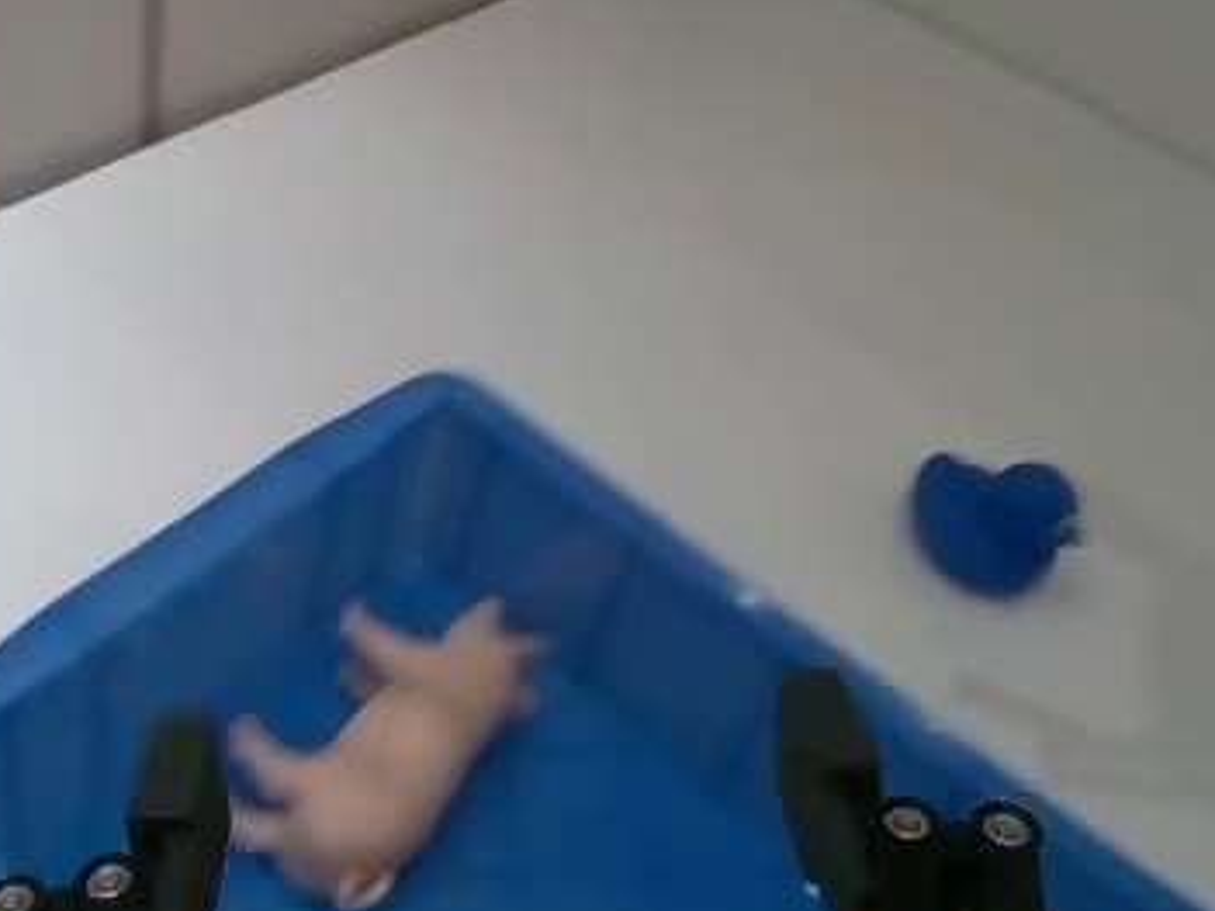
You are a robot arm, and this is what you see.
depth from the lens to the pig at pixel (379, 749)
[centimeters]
32.0 cm from the camera.
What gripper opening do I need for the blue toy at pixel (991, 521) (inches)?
Probably around 1.9 in.
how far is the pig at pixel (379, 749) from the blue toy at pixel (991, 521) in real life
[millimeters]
It's about 217 mm.
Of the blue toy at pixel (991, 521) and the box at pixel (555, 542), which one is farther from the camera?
The blue toy is deeper.
